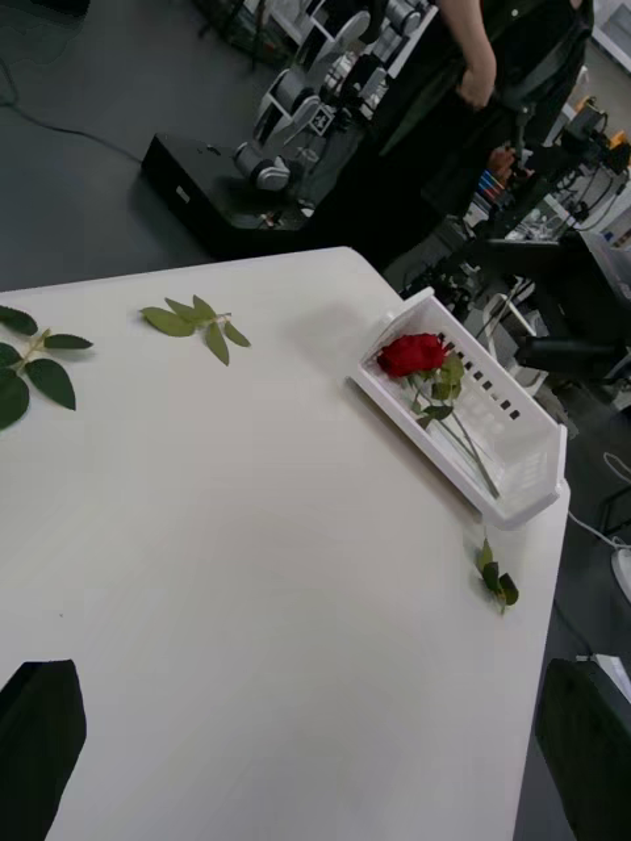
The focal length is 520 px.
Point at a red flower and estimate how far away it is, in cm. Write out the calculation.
Pixel: (413, 352)
Edges: (378, 362), (446, 346)
Span in the image = √((446 - 378)² + (362 - 346)²) = 70 px
Actual span ≈ 12.1 cm
Depth = focal length × actual span / span in the image = 520 × 12.1 / 70 = 89.9 cm
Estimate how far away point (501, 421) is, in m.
0.965
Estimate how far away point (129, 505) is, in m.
0.456
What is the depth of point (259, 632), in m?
0.458
